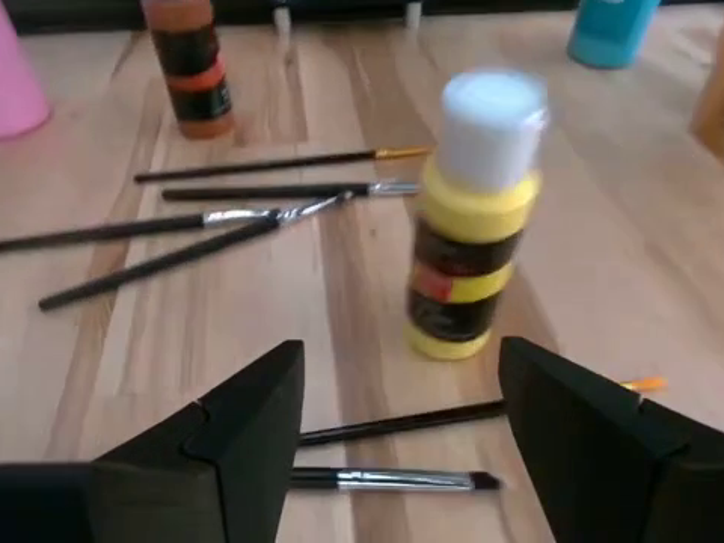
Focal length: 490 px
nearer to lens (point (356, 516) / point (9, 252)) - Point (356, 516)
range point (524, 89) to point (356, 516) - 13.1 cm
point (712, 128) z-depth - 27.9 cm
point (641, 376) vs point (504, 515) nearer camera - Point (504, 515)
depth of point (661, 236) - 23.4 cm
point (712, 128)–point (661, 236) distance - 9.8 cm
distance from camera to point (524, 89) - 12.6 cm
